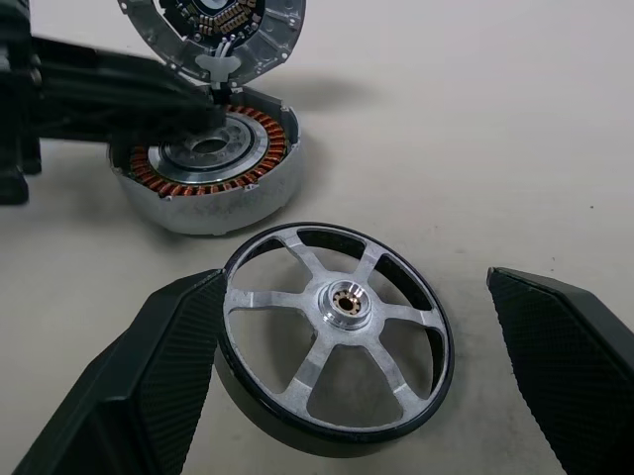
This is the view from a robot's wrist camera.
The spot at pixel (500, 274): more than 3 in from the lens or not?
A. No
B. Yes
B
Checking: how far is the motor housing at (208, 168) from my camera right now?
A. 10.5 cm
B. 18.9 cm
B
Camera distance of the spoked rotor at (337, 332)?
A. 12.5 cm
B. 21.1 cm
A
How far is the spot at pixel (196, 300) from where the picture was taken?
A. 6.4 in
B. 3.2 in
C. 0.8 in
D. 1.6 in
B
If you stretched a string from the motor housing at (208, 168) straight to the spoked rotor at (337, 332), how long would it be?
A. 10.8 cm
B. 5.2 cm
A
